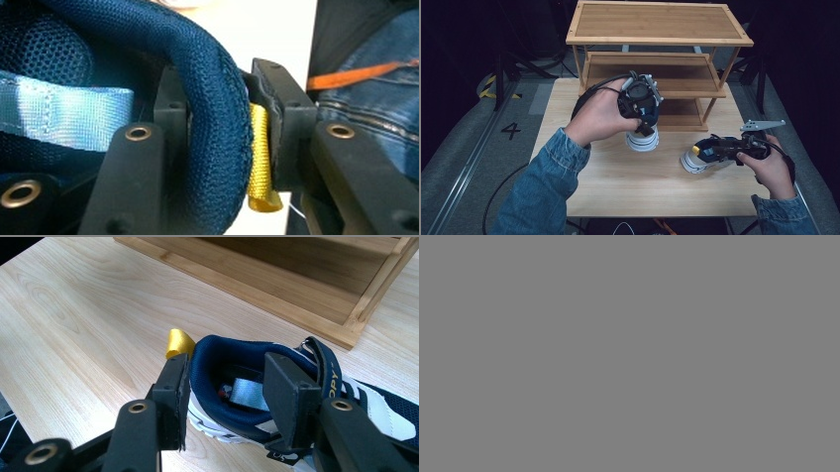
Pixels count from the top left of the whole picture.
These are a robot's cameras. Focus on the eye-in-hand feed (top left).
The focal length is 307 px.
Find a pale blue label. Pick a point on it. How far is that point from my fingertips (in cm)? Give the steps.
Where the fingertips would meet: at (215, 79), depth: about 10.8 cm
Pale blue label: at (42, 109), depth: about 10.3 cm
Forward = object depth - fingertip depth = 10.3 - 10.8 = -0.5 cm
Right of the fingertips: about -5.8 cm
Down from the fingertips: about 1.0 cm
Distance = sqrt(forward^2 + right^2 + down^2) = sqrt((-0.5)^2 + (-5.8)^2 + 1.0^2) = 5.9 cm
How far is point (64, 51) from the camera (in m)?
0.107
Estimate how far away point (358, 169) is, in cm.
6.4
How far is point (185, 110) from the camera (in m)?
0.083
